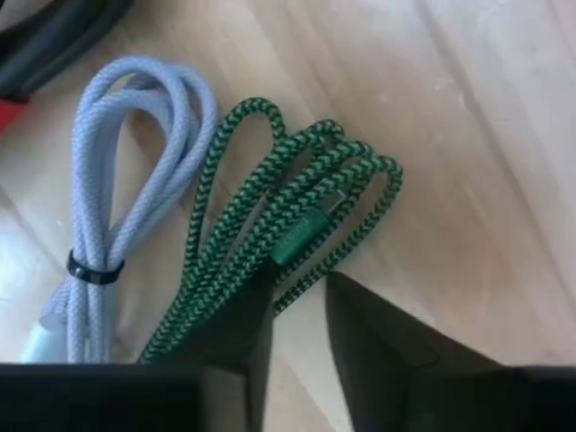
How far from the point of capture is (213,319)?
74 millimetres

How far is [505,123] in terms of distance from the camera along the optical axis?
0.326ft

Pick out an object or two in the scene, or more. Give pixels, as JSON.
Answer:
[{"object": "pale grey cable", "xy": [111, 228]}]

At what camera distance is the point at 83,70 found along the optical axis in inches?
3.84

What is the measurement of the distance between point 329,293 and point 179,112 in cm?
5.9

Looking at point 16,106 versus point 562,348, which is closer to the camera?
point 16,106

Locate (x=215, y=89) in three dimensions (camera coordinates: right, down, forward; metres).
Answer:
(-0.018, -0.032, 0.098)

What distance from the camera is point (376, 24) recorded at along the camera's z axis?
0.306 ft

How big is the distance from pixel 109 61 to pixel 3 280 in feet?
0.25

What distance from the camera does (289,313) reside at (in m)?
0.11

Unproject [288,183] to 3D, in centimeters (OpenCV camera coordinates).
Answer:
(0.0, -0.8, 9.6)

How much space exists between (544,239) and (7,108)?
14.4 cm

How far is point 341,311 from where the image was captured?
91 millimetres

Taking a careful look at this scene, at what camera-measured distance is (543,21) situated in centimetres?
9.2

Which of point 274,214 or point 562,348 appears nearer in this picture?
point 274,214

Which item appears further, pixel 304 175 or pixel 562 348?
pixel 562 348

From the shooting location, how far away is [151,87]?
94mm

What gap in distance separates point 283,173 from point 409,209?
0.114 ft
